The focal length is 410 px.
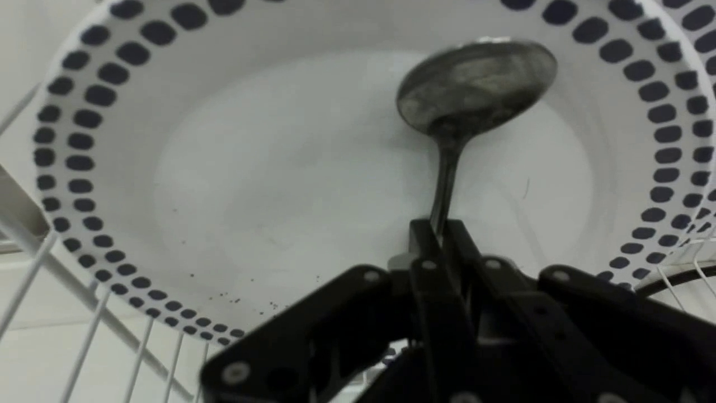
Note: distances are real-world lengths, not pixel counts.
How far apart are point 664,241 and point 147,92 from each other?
0.697 feet

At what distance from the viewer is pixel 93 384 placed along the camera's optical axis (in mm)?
350

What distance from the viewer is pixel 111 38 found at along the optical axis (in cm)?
10.8

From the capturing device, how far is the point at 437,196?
0.534 ft

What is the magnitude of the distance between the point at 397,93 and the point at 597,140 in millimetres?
77

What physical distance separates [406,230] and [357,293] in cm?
7.3

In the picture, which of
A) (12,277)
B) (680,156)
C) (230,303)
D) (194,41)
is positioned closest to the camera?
(194,41)

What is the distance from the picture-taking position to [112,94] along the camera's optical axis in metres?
0.123

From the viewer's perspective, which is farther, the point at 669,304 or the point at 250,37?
the point at 669,304

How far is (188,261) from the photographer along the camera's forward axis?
0.647ft

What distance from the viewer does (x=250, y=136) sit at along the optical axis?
5.68 inches

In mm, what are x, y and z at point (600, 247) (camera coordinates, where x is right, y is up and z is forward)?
(112, -21, 192)

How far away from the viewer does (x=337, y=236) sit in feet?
0.606

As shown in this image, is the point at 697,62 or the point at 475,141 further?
the point at 475,141

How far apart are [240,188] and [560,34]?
0.398 ft

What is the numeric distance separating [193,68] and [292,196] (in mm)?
64

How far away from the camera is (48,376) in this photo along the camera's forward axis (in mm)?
356

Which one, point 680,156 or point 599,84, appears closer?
point 599,84

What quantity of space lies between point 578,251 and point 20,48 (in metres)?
0.287

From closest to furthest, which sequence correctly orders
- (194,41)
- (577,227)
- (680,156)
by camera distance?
(194,41)
(680,156)
(577,227)

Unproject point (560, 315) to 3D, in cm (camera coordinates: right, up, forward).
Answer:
(4.6, -2.6, 9.6)

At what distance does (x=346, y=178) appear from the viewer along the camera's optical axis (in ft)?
0.521

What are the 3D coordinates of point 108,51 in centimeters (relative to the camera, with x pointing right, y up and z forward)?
(-6.8, 4.1, 11.1)
